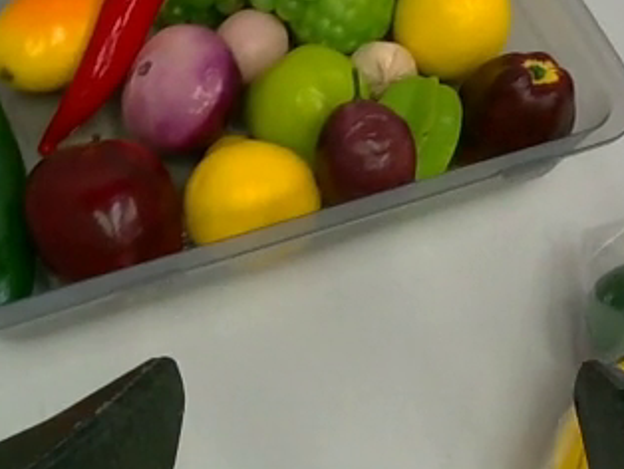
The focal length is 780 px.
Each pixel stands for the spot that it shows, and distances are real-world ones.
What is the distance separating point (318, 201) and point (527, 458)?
19.3 cm

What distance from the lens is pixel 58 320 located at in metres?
0.45

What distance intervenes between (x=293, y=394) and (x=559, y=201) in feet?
0.76

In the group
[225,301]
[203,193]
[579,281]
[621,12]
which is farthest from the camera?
[621,12]

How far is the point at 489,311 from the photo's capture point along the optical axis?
18.91 inches

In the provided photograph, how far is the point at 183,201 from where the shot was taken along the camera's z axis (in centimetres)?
44.3

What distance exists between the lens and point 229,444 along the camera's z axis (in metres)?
0.42

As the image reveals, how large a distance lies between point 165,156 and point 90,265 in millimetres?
105

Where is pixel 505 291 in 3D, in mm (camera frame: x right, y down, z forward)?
(125, 36, 488)

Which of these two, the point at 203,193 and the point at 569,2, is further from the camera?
the point at 569,2

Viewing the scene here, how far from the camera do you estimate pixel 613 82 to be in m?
0.47

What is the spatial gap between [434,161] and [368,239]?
0.07 meters

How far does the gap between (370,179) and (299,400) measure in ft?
0.43

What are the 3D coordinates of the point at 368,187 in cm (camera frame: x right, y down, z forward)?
(3.2, -2.5, 42.5)

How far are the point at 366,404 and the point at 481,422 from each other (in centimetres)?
7.0

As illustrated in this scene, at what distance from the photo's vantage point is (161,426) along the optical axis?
0.450ft

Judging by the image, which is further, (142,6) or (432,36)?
(432,36)

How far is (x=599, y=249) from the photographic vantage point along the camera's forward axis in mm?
510

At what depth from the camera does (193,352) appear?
446 millimetres

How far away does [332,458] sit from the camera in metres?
0.42

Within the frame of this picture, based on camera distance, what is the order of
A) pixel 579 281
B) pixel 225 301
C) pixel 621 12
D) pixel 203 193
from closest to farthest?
pixel 203 193
pixel 225 301
pixel 579 281
pixel 621 12

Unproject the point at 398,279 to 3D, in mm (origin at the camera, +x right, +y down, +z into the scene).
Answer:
(55, 28, 483)
